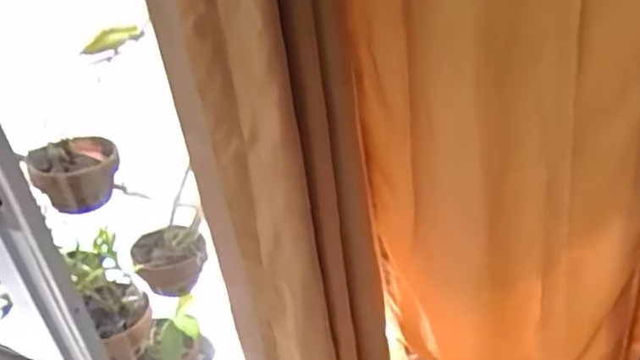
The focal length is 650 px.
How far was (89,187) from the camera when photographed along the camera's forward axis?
1.264 metres

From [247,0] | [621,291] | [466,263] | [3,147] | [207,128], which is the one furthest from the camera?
[466,263]

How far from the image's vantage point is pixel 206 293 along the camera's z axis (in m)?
1.930

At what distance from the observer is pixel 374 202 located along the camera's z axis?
1.377 meters

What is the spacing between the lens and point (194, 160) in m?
1.007

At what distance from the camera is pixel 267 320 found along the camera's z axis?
114.6cm

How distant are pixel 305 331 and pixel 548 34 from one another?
66.8cm

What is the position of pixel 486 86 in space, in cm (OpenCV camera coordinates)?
(26.0, -14.6, 101.8)

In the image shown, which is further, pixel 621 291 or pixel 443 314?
pixel 443 314

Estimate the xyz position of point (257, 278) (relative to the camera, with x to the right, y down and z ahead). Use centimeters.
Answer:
(-10.5, 16.6, 109.5)

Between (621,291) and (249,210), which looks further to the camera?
(621,291)

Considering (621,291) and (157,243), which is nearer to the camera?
(621,291)

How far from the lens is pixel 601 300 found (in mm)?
1201

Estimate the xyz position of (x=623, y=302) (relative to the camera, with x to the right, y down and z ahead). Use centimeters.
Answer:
(55.6, 22.6, 119.3)

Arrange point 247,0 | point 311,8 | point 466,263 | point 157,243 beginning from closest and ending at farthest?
point 247,0 < point 311,8 < point 466,263 < point 157,243

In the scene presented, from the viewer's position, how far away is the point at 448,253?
4.381ft

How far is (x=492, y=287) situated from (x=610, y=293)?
0.218 metres

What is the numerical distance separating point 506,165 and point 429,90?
189 mm

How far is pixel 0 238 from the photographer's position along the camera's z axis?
0.829 metres

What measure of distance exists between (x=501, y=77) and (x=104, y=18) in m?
0.857

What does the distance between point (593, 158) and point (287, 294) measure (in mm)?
552

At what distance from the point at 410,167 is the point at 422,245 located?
18.3 cm

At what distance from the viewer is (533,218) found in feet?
3.863
